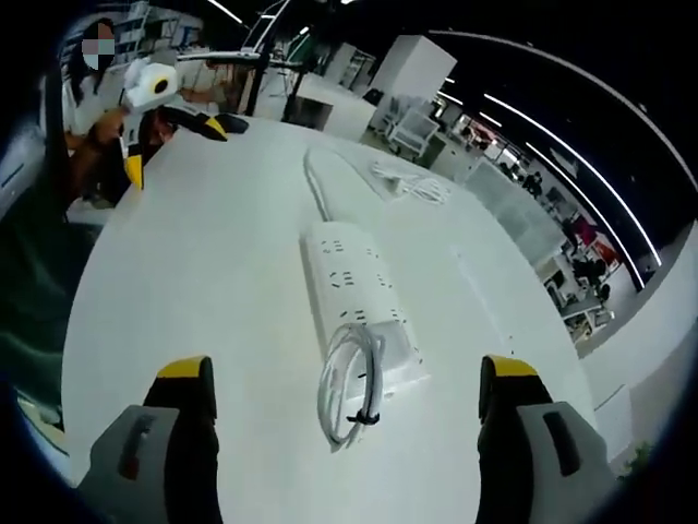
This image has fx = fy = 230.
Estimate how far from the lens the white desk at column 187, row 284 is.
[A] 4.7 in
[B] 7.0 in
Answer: [B] 7.0 in
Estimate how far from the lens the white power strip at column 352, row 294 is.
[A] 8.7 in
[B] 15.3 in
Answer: [A] 8.7 in
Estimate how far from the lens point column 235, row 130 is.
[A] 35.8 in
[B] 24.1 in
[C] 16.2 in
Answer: [C] 16.2 in
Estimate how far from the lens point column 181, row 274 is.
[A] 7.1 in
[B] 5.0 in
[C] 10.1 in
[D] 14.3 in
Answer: [A] 7.1 in
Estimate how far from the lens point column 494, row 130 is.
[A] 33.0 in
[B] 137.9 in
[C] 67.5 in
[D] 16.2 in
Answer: [B] 137.9 in
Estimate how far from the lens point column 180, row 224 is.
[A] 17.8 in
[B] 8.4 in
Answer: [B] 8.4 in
